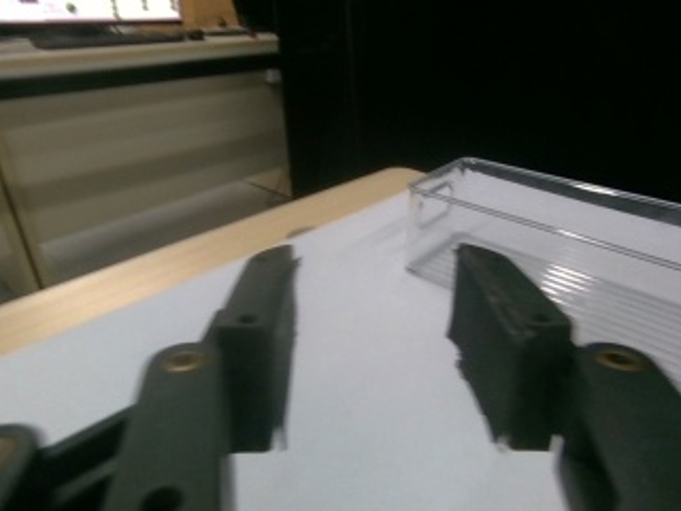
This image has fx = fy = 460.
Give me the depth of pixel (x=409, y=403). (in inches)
About 9.9 inches.

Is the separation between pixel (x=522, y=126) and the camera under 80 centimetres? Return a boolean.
False

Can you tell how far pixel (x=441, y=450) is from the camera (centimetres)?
22.6 centimetres from the camera.

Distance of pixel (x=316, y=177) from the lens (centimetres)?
Close to 142.1 centimetres.

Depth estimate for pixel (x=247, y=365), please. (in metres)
0.074 metres or so.

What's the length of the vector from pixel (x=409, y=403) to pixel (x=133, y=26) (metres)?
Roughly 1.697 metres.

